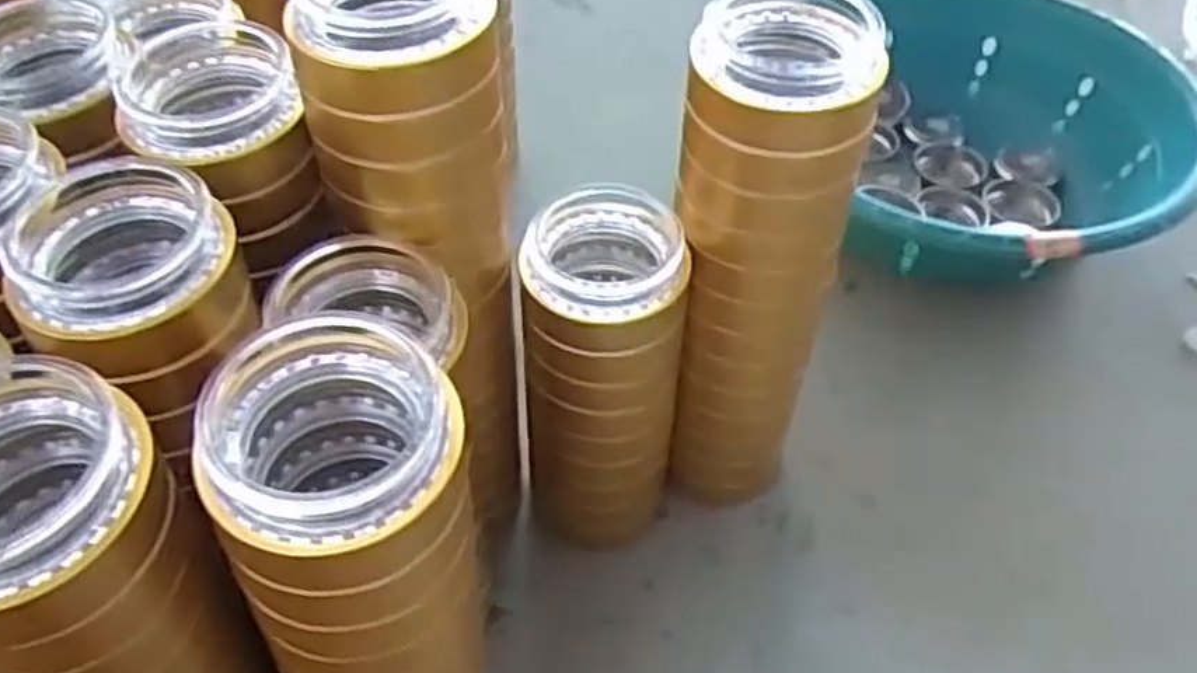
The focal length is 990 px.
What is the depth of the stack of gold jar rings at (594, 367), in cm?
45.7
